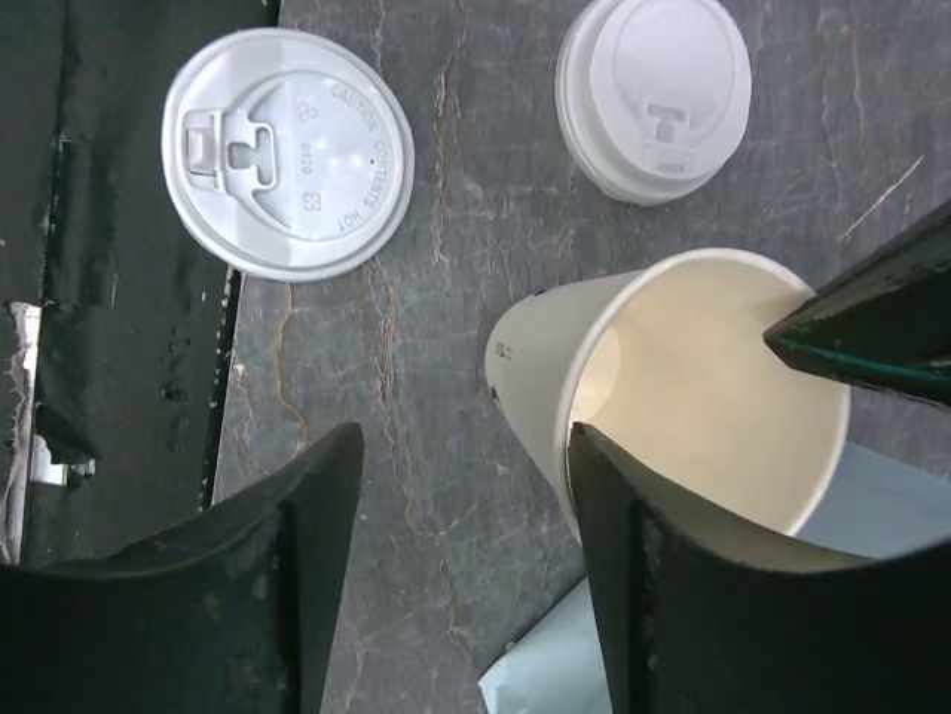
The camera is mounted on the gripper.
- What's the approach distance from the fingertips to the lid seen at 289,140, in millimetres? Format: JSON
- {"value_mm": 113}
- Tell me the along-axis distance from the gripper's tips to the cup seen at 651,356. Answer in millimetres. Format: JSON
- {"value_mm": 62}
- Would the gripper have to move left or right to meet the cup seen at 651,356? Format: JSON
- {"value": "right"}
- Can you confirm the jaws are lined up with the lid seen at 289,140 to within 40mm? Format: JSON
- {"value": false}
